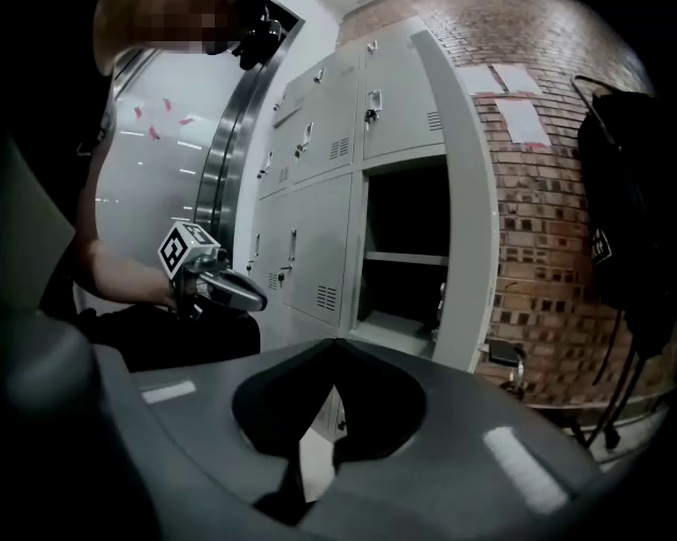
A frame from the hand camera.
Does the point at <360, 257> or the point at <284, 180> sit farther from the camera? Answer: the point at <284, 180>
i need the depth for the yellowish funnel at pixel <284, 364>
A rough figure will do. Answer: I don't see the yellowish funnel anywhere in the frame.
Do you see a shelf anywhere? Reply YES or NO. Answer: YES
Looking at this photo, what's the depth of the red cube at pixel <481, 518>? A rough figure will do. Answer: I can't tell, because I don't see any red cube.
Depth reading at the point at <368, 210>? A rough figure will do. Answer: 412 mm
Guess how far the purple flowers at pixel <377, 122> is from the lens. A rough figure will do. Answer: The camera can't see the purple flowers from here.
